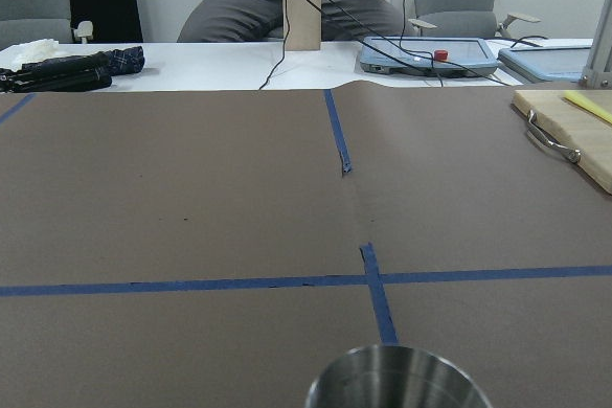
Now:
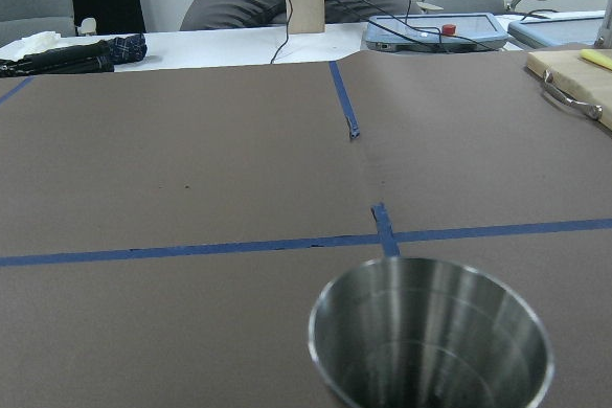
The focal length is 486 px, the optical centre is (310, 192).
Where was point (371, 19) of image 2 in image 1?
[366, 40]
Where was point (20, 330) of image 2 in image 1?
[26, 362]
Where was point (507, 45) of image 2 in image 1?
[497, 71]
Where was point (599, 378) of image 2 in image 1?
out of view
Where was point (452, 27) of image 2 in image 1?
[444, 53]
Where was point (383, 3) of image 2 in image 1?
[378, 23]
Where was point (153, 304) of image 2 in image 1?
[152, 340]
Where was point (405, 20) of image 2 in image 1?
[399, 42]
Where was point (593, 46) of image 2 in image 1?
[577, 85]
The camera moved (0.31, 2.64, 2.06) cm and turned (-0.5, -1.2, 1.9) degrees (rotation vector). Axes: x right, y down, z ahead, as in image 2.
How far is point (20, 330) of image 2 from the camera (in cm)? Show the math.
In image 1: (26, 362)
Lens distortion: small
With the camera's turn undone = (26, 362) rotated by (0.5, 1.2, -1.9) degrees = (46, 364)
Shift in y = 364 - 330 = 34 px
Pixels from centre = 364 - 192 = 172 px
Depth = (focal length · move down - pixels from centre · move ahead) / shift = (486 · 2.64 - 172 · 2.06) / 34 = (1283.04 - 354.32) / 34 = 928.72 / 34 = 27.3 cm
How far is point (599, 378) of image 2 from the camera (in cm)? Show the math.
In image 1: out of view, so can't triangulate
Depth ≈ 22.4 cm
